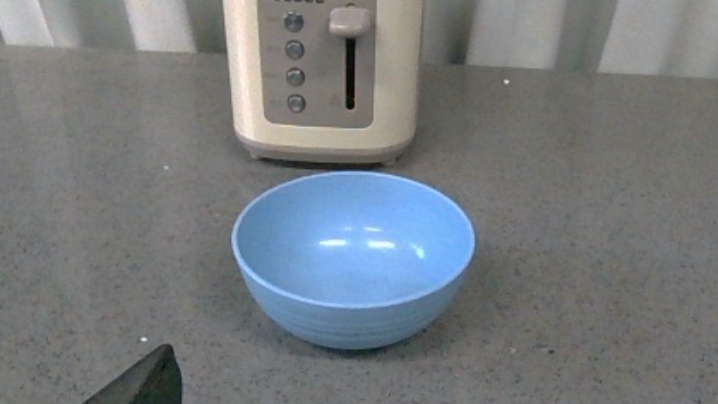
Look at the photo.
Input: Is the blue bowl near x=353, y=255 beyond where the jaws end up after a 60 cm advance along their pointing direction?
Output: no
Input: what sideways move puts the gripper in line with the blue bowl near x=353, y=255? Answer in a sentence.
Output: In the left-right direction, the blue bowl near x=353, y=255 is displaced from the claw by 0.035 m left.
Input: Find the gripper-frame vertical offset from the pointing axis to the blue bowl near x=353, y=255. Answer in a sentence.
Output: The up/down move of the end effector in its own frame that lines it up with the blue bowl near x=353, y=255 is 0.167 m down.
